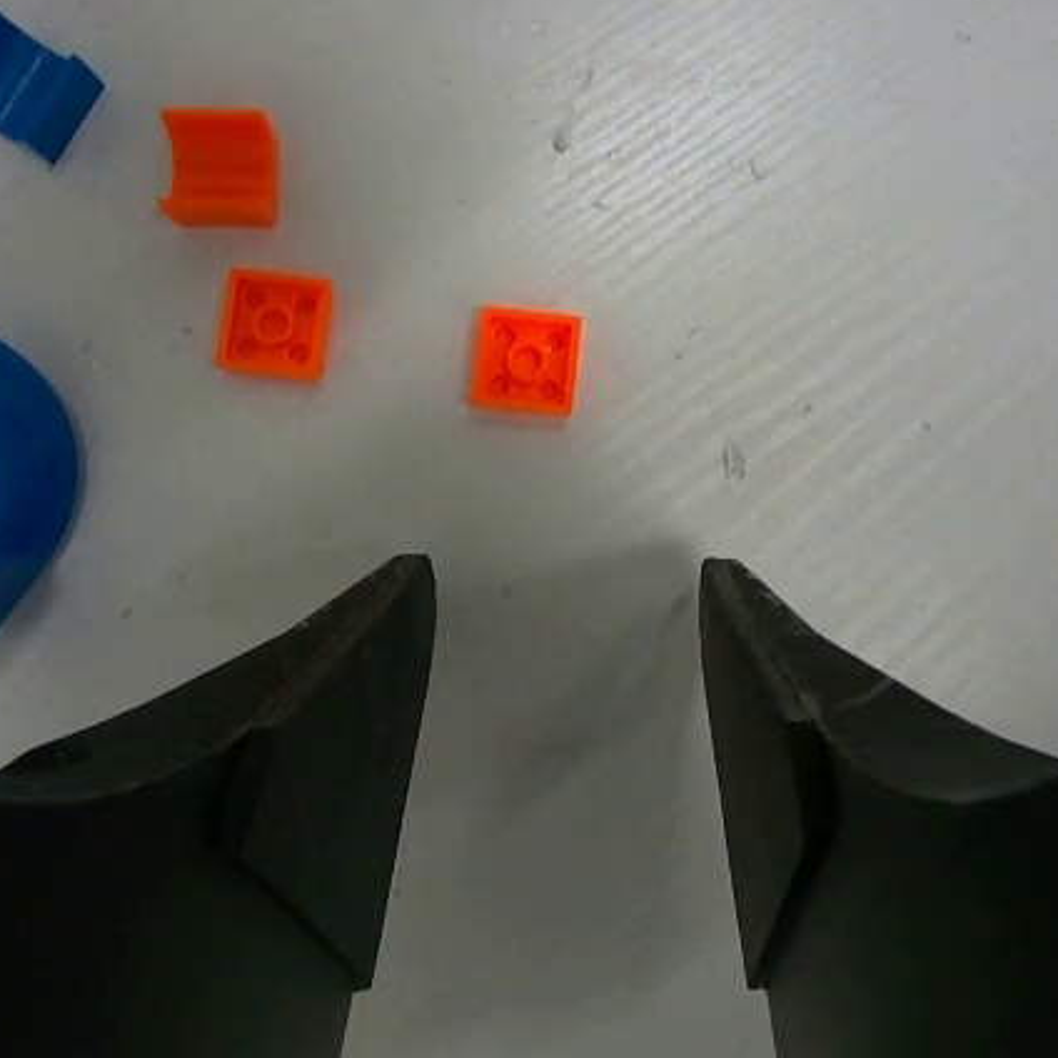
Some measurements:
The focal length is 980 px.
**To pick up the orange brick @ 275,315, how wide is it across? Answer in a sentence.**
The real width of the orange brick @ 275,315 is roughly 17 millimetres.

**Please report the distance between the lens and the orange brick @ 275,315. Answer in a sentence.**
The camera is separated from the orange brick @ 275,315 by 154 millimetres.

